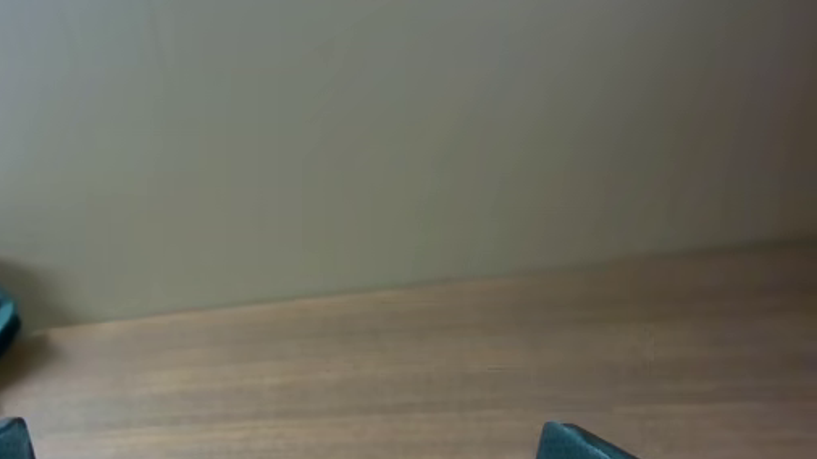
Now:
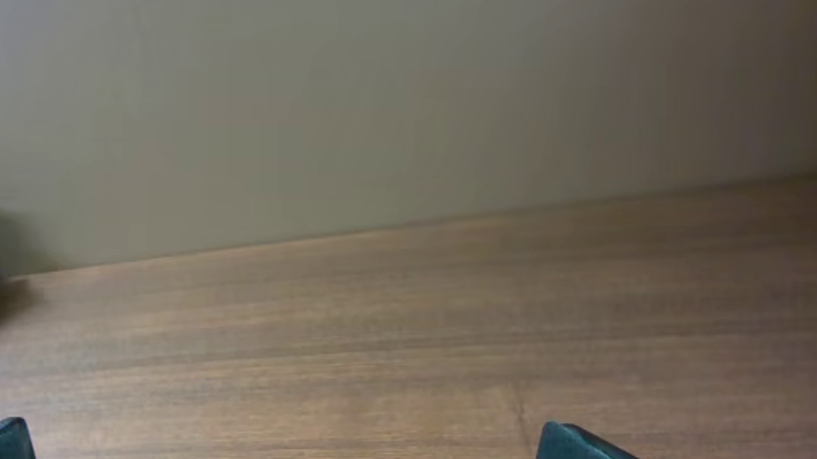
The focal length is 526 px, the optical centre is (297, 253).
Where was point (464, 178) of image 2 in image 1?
[477, 239]
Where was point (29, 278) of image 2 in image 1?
[51, 333]
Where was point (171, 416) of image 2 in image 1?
out of view
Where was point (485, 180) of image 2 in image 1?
[498, 241]
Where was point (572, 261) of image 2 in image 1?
[587, 323]
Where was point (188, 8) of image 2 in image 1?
[212, 80]
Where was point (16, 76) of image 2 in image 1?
[49, 141]
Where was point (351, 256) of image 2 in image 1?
[366, 315]
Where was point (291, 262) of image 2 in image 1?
[307, 320]
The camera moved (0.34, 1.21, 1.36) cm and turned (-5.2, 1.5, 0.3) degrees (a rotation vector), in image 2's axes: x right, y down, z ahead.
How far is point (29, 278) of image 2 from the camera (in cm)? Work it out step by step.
Match in image 1: (51, 333)
Lens distortion: small
Without the rotation = (51, 333) rotated by (5.2, -1.5, -0.3) degrees = (37, 287)
Parallax in y = 287 - 278 = 9 px, too small to triangulate
Estimated depth ~ 69.8 cm
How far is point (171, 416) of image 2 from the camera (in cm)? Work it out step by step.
Match in image 1: out of view, so can't triangulate
Estimated depth ~ 39.6 cm
